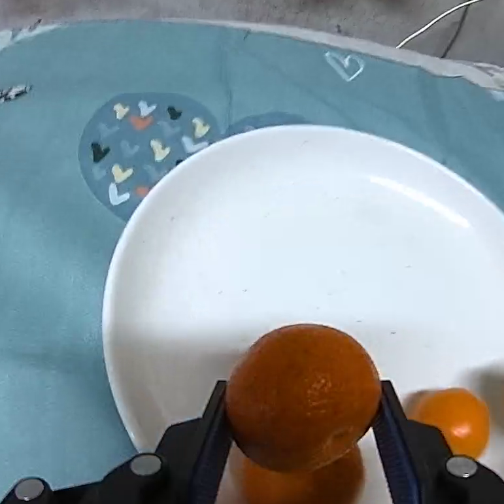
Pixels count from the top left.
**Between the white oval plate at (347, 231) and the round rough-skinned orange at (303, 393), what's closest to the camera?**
round rough-skinned orange

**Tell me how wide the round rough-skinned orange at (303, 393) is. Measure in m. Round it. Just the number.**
0.04

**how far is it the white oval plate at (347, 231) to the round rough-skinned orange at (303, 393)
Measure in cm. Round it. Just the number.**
16

